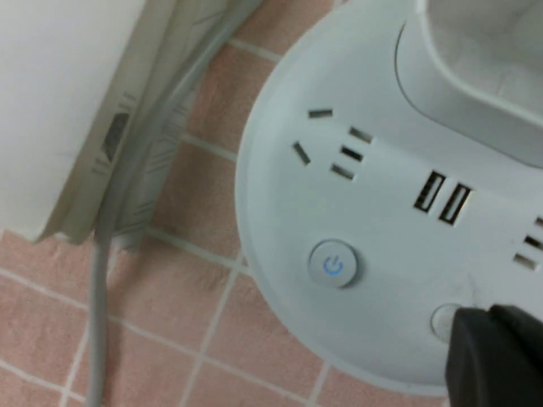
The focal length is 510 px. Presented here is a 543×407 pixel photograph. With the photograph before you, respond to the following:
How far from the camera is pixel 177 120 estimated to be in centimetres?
19.8

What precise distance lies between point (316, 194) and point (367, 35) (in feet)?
0.167

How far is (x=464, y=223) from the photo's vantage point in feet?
0.514

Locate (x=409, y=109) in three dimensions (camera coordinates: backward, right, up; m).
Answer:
(-0.155, 0.042, 0.029)

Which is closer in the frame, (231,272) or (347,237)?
(347,237)

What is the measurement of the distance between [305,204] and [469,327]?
76mm

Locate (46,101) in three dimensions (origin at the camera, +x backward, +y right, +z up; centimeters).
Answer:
(-16.6, -7.0, 3.2)

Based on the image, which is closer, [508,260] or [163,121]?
[508,260]

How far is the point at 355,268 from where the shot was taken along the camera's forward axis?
0.161 m

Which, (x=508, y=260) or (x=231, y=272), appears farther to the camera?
(x=231, y=272)

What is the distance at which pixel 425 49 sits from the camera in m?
0.106

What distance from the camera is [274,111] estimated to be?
0.163 m

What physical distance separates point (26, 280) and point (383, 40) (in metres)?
0.166

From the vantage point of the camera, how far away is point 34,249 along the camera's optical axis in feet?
0.697

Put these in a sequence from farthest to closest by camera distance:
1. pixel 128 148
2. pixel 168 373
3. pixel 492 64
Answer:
1. pixel 168 373
2. pixel 128 148
3. pixel 492 64

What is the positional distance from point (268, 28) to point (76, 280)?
0.124 metres

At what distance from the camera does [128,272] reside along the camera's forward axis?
0.208 meters

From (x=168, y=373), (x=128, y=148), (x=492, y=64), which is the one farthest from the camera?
(x=168, y=373)

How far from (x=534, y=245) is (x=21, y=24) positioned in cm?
17.2

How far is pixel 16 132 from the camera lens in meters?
0.168

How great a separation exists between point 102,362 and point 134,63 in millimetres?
120

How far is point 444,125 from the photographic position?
0.502 ft

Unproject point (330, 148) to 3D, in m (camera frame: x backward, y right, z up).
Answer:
(-0.160, 0.019, 0.017)
